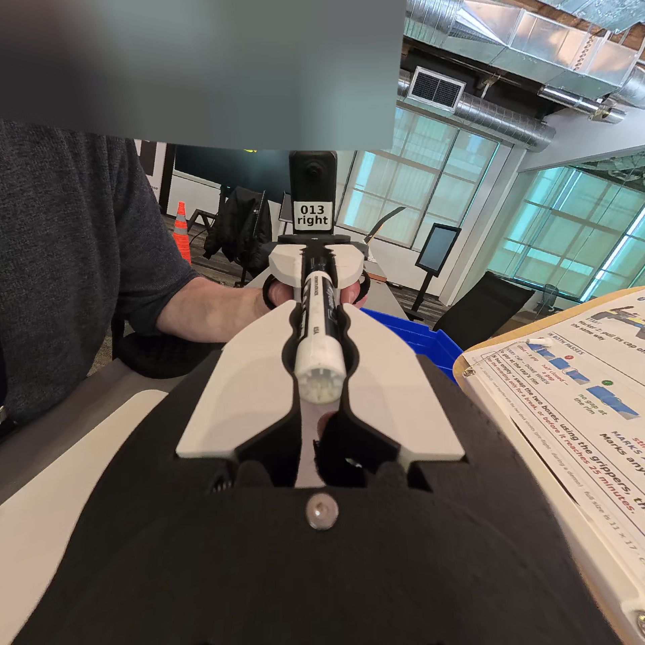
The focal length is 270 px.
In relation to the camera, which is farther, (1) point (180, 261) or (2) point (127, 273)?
(1) point (180, 261)

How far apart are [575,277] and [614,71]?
11.351 ft

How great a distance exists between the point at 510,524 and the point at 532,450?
0.179 meters

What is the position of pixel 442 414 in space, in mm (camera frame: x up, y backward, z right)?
(-25, -73, 32)

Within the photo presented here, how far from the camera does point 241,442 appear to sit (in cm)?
6.5

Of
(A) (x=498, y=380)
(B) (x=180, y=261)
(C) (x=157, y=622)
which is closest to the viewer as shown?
(C) (x=157, y=622)

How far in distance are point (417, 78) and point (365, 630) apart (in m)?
4.892

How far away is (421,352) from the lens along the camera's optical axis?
702 millimetres

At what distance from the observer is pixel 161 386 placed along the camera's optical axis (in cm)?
38.0

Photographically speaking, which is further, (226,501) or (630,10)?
(630,10)

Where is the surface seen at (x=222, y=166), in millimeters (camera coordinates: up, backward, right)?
(1920, -3322, -1227)

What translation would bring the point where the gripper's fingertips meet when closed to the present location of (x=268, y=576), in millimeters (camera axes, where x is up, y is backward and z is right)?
(-48, 102, -8)

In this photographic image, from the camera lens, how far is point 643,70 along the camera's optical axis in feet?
8.123

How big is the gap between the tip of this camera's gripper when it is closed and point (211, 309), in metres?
0.296

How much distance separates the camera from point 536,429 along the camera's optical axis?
21.3cm

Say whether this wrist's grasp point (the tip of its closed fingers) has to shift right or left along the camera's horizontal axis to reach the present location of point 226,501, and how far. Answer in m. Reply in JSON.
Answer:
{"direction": "left", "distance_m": 0.017}

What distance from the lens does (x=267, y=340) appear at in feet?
0.326

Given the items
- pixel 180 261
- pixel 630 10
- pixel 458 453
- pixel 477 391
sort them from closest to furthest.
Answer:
1. pixel 458 453
2. pixel 477 391
3. pixel 180 261
4. pixel 630 10

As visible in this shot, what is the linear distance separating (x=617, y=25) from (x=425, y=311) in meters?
3.118

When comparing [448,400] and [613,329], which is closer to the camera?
[448,400]

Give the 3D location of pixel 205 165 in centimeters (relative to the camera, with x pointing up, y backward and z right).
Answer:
(194.5, -334.3, -144.6)

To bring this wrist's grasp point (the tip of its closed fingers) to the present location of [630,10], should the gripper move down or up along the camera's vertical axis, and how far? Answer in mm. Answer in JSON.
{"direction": "up", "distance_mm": 2157}

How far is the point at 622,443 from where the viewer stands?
181 millimetres

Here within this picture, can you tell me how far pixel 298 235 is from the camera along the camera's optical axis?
0.920ft

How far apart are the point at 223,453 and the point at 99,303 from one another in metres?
0.344

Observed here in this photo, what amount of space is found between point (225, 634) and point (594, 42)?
420.3 cm

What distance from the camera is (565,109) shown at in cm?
359.0
